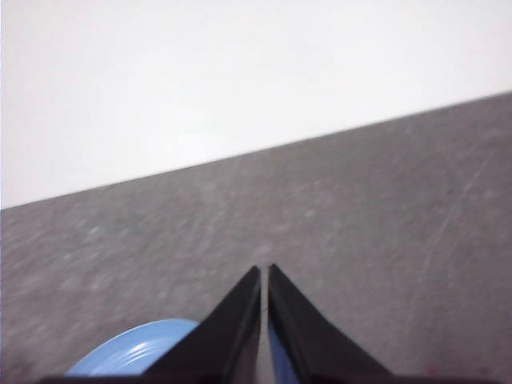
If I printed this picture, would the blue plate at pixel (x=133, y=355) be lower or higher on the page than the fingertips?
Lower
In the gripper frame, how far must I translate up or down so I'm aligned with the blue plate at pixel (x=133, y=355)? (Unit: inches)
Down: 8.9 inches
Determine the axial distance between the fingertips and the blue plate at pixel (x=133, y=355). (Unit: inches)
7.3 inches
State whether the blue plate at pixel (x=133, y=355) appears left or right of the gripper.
Left
